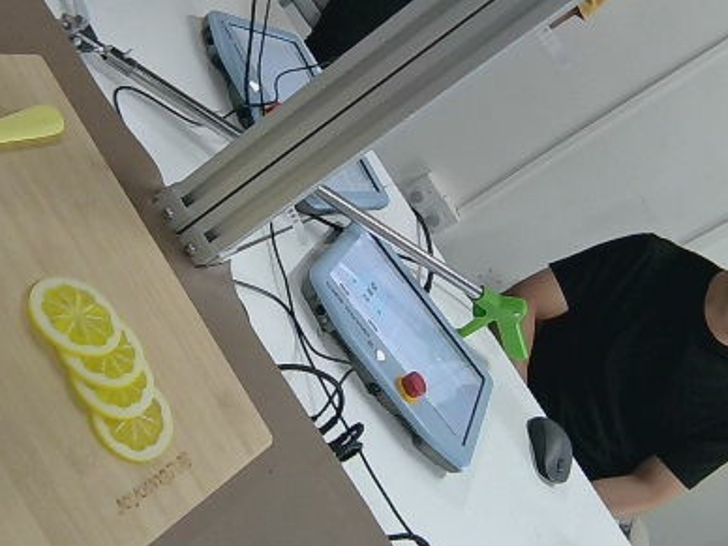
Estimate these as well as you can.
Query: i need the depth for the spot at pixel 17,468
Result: Approximately 44.8 centimeters
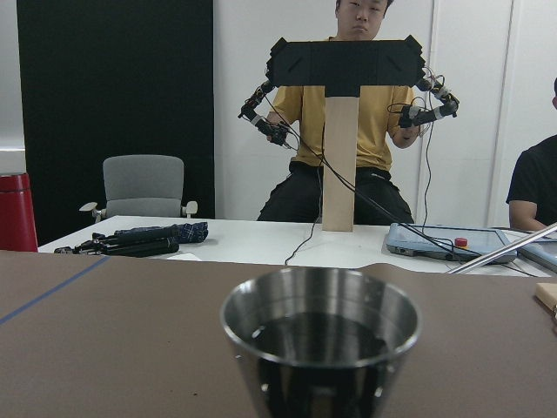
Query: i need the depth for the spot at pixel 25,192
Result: Approximately 75.7 centimeters
